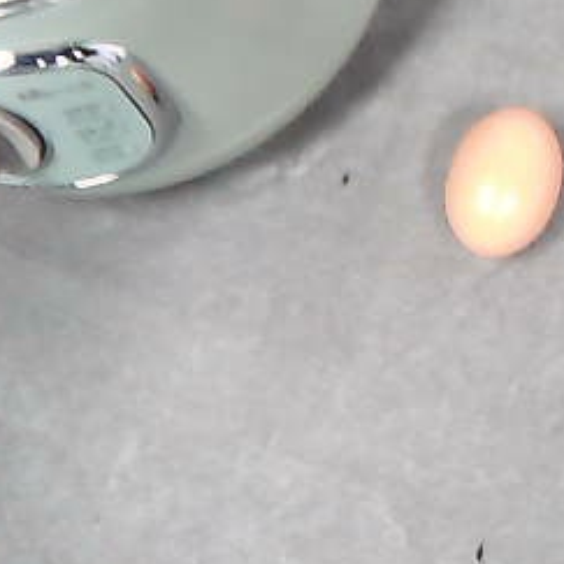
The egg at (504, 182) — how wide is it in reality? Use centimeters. 4.4 centimeters
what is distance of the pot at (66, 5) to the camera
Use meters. 0.327 meters
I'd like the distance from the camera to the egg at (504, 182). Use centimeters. 38.4 centimeters
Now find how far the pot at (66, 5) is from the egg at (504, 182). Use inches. 6.4 inches
